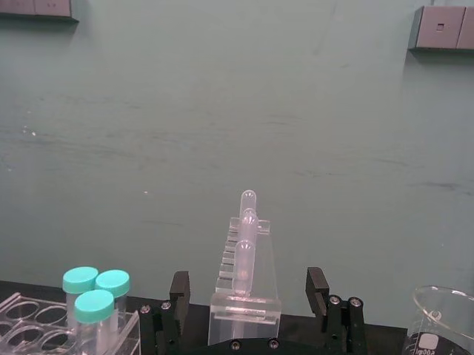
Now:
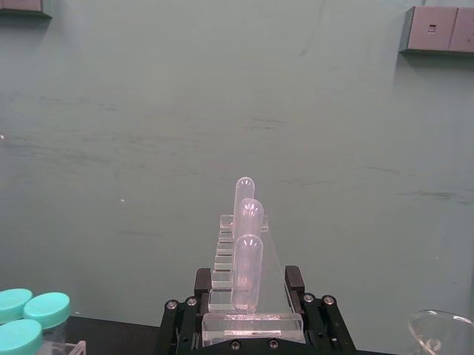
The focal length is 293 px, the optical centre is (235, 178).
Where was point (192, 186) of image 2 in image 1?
[211, 178]
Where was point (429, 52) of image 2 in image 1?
[437, 49]
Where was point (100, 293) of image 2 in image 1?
hidden
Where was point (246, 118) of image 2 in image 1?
[262, 114]
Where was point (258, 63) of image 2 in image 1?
[273, 63]
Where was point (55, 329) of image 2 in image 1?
[120, 299]
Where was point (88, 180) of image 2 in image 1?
[113, 173]
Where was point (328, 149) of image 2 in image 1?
[339, 142]
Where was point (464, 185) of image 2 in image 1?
[469, 176]
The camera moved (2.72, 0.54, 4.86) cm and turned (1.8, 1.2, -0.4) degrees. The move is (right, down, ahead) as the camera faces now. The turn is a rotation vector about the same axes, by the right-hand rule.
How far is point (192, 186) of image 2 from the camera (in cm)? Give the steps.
Match in image 1: (211, 178)
Lens distortion: small
Corrected for the turn = (211, 178) rotated by (-1.8, -1.2, 0.4) degrees = (205, 187)
Shift in x = 205 - 192 = 13 px
Pixels from centre = 205 - 235 = -30 px
Depth = (focal length · move right - pixels from centre · move ahead) / shift = (293 · 2.72 - (-30) · 4.86) / 13 = (796.96 - (-145.8)) / 13 = 942.76 / 13 = 72.5 cm
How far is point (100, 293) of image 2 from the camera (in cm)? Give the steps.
Match in image 1: hidden, so can't triangulate
Estimated depth ≈ 82.0 cm
